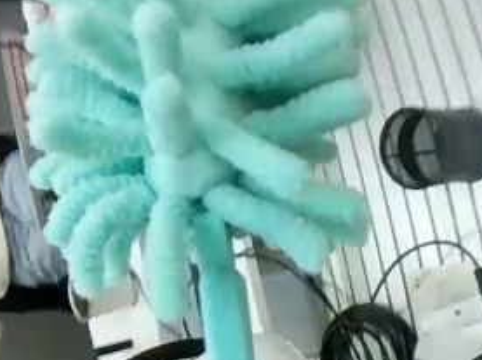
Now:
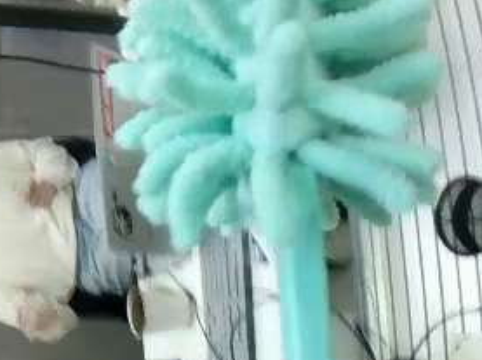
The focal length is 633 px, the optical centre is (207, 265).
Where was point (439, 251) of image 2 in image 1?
[385, 188]
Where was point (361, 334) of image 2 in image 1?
[314, 285]
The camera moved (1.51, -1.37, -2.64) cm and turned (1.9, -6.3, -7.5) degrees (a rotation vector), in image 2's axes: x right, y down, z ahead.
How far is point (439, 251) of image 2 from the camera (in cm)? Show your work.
Match in image 1: (385, 188)
Lens distortion: too large to triangulate
Depth ≈ 63.8 cm
